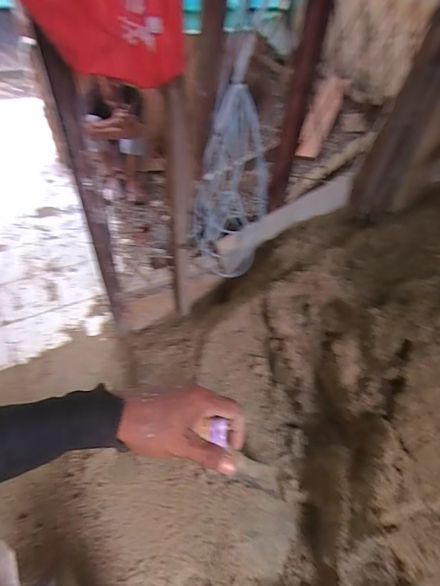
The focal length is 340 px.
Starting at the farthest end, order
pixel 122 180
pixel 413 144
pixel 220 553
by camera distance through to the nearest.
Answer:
pixel 122 180 → pixel 413 144 → pixel 220 553

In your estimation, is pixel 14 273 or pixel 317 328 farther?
pixel 14 273

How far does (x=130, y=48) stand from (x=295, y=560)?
54.37 inches

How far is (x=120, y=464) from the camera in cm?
105.8

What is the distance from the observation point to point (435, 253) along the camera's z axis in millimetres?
1036

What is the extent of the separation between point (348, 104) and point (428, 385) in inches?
75.19

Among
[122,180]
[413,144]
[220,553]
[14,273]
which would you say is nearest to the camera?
[220,553]

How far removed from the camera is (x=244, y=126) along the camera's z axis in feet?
3.62

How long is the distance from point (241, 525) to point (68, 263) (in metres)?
1.62

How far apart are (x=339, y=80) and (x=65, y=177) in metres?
1.99

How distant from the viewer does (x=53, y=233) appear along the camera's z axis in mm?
2153

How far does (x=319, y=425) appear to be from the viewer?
1114mm

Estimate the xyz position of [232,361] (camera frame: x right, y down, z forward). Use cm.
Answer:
(4.8, 25.7, 127.4)

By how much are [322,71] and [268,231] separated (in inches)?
23.41

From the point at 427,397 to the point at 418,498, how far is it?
24.6 cm

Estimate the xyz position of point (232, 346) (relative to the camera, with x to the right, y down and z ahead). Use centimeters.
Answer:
(4.7, 20.3, 128.6)

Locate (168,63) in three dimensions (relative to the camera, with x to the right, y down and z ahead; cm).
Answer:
(-10.8, -48.6, 71.8)

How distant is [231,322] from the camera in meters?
1.29

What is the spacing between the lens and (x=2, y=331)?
1694 mm

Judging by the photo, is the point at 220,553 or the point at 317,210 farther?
the point at 317,210

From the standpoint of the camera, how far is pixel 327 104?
1.30 m

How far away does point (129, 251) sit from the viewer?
6.982 feet

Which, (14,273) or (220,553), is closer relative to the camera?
(220,553)
